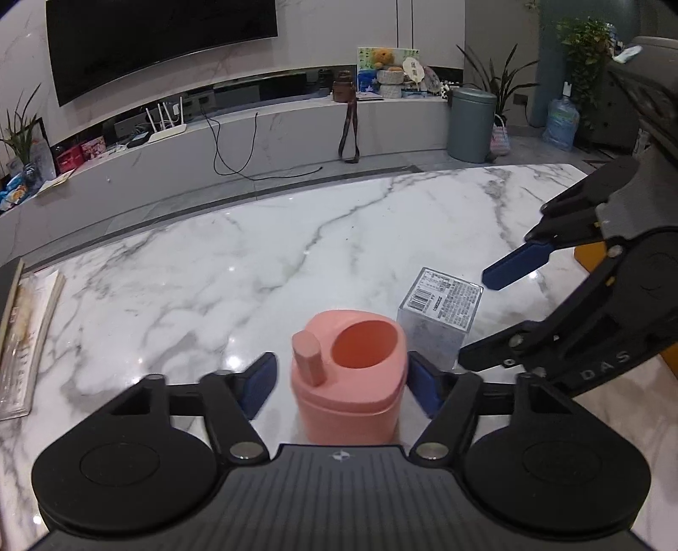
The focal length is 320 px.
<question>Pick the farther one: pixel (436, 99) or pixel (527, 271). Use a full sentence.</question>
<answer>Between pixel (436, 99) and pixel (527, 271), the more distant from the lens is pixel (436, 99).</answer>
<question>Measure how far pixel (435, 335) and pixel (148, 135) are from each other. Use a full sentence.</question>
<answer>The distance separating pixel (435, 335) and pixel (148, 135) is roughly 1.69 m.</answer>
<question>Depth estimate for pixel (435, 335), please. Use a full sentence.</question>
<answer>From the viewpoint of this photo, pixel (435, 335) is 0.19 m away.</answer>
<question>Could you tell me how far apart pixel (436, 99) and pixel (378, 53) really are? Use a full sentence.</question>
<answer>Measured in 3D, the distance from pixel (436, 99) to pixel (378, 53) is 0.41 m.</answer>
